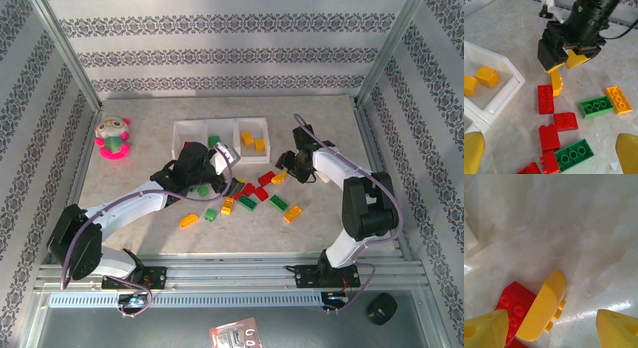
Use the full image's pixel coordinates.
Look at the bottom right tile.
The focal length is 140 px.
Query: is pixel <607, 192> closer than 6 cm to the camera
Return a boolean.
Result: false
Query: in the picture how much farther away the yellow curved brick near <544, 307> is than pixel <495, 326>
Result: 3.6 cm
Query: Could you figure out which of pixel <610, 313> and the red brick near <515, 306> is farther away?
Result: the red brick near <515, 306>
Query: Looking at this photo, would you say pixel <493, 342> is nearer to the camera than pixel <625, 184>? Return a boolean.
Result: true
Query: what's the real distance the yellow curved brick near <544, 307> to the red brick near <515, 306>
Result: 3.7 cm
